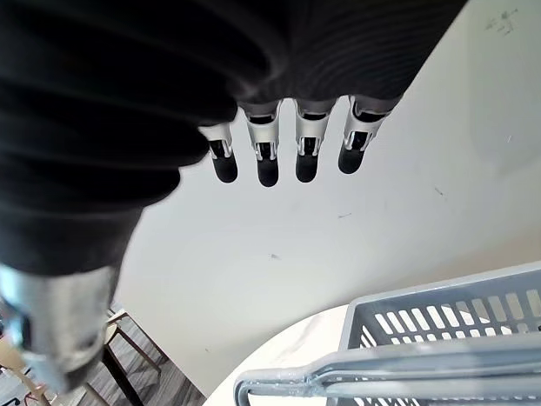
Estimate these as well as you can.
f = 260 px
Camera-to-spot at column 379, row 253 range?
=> 21.4 in
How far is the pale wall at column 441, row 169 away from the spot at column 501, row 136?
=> 3.8 in
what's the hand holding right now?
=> Nothing, it's empty.
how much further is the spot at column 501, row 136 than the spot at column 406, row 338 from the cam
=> 3.5 in
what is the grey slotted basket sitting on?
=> The grey basket is on a white surface with a curved edge.
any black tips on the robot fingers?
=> Yes, black fingertips.
